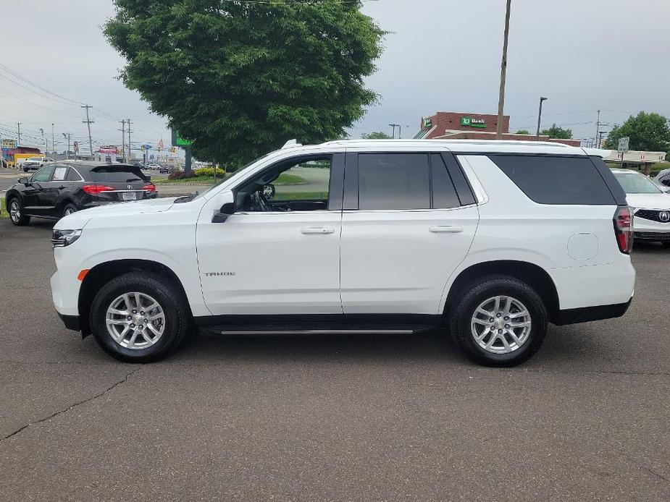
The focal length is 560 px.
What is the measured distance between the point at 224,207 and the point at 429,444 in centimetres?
240

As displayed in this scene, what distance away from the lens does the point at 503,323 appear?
4.66m

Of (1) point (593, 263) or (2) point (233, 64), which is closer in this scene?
(1) point (593, 263)

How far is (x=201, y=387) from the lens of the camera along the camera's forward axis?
428 centimetres

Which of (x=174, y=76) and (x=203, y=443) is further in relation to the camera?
(x=174, y=76)

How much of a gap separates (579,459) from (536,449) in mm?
236

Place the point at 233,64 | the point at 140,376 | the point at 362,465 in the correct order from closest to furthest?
the point at 362,465
the point at 140,376
the point at 233,64

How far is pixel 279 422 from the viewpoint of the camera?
3.67m

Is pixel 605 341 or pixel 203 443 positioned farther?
pixel 605 341

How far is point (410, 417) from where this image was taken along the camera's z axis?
375 cm

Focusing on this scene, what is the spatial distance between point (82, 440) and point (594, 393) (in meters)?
3.59

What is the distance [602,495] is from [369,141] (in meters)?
3.23

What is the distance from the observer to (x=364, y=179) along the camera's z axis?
15.5 ft

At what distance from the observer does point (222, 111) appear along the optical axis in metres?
19.5

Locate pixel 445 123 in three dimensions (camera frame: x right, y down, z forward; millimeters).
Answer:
(14574, -16923, 73688)

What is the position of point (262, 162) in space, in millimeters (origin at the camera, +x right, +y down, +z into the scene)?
(-623, -763, 4785)

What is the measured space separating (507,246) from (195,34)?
54.9 feet

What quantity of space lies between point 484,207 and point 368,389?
1.77m

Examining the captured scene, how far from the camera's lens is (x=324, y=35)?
19.3m

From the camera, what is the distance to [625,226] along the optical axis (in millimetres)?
4605

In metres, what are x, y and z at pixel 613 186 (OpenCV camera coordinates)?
(2.35, -0.55, 4.70)

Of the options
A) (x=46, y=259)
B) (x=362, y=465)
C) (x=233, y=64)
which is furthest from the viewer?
(x=233, y=64)

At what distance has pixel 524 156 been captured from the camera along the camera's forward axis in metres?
4.76
